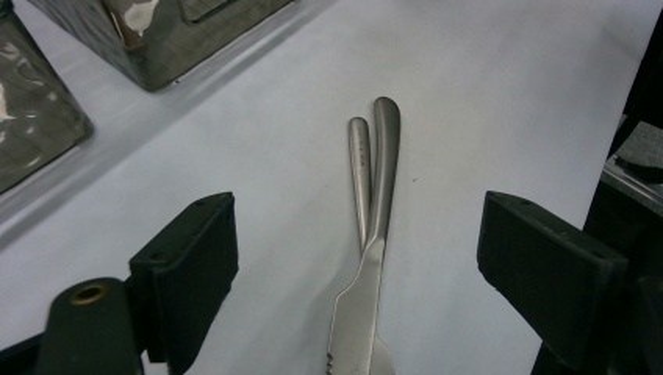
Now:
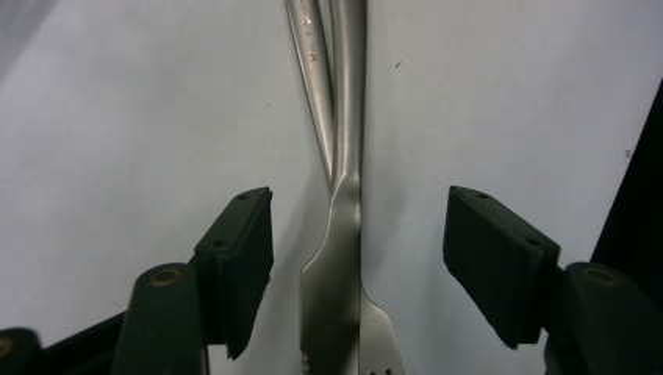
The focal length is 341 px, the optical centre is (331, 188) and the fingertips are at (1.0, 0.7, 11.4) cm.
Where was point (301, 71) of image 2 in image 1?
[352, 170]
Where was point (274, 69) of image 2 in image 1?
[334, 165]
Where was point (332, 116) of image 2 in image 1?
[369, 201]
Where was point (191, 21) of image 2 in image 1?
[287, 126]
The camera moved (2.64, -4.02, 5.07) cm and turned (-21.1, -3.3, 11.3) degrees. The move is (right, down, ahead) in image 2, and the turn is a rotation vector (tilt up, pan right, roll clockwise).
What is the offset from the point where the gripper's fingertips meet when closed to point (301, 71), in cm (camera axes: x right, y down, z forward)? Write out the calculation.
In image 1: (352, 170)
Lens distortion: small
Without the rotation = (352, 170) rotated by (21.1, 3.3, -11.3) degrees = (357, 29)
Shift in x = 357 - 301 = 56 px
Pixels from centre = 357 - 331 = 26 px
Depth = (focal length × move right - pixels from centre × move ahead) / shift = (341 × 2.64 - 26 × 5.07) / 56 = (900.24 - 131.82) / 56 = 768.42 / 56 = 13.7 cm
Right of the camera = (x - centre x) × depth / focal length = (301 - 331) × 13.7 / 341 = -1.2 cm
Down from the camera = (y - centre y) × depth / focal length = (71 - 188) × 13.7 / 341 = -4.7 cm
From the fingertips = (right, down, depth) - fingertips = (-1.2, -4.7, 13.7) - (1.0, 0.7, 11.4) = (-2.2, -5.4, 2.3) cm
If I closed now, would that point be between the fingertips? no
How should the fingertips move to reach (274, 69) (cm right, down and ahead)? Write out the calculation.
In image 1: (334, 165)
Lens distortion: small
Without the rotation = (334, 165) rotated by (21.1, 3.3, -11.3) degrees = (337, 28)
Shift in x = 337 - 274 = 63 px
Pixels from centre = 337 - 331 = 6 px
Depth = (focal length × move right - pixels from centre × move ahead) / shift = (341 × 2.64 - 6 × 5.07) / 63 = (900.24 - 30.42) / 63 = 869.82 / 63 = 13.8 cm
Right of the camera = (x - centre x) × depth / focal length = (274 - 331) × 13.8 / 341 = -2.3 cm
Down from the camera = (y - centre y) × depth / focal length = (69 - 188) × 13.8 / 341 = -4.8 cm
From the fingertips = (right, down, depth) - fingertips = (-2.3, -4.8, 13.8) - (1.0, 0.7, 11.4) = (-3.3, -5.5, 2.4) cm
If I closed now, would that point be between the fingertips? no
